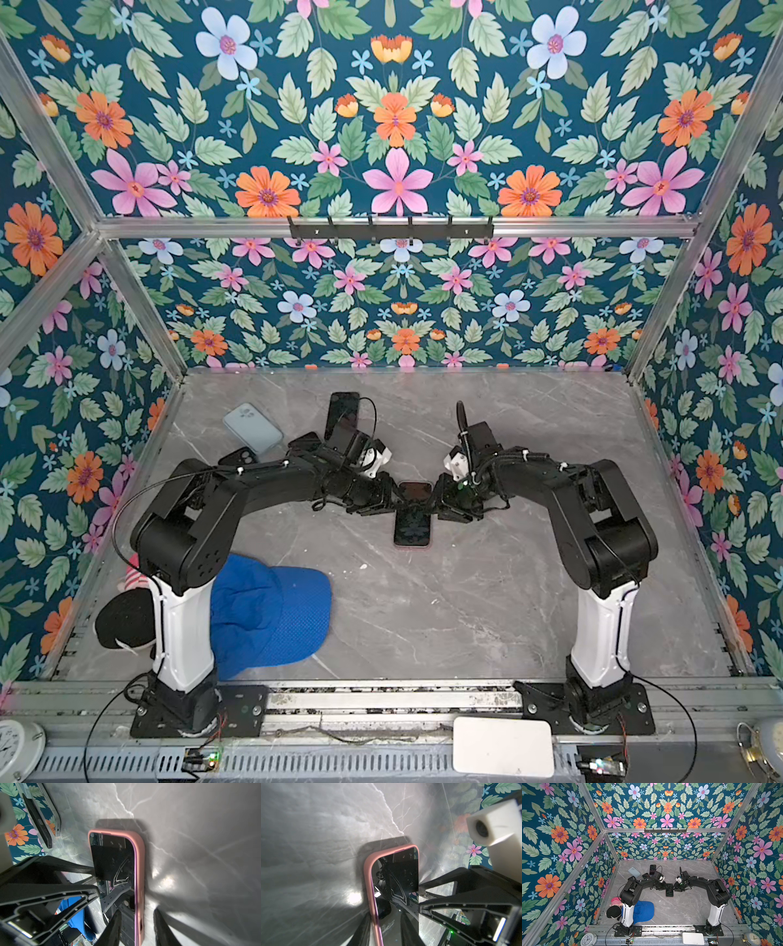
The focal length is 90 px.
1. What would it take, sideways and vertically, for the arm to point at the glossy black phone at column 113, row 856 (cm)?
left 2.2cm / up 5.0cm
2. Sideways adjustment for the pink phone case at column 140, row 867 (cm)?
right 0.4cm
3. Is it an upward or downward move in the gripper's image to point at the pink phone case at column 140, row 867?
up
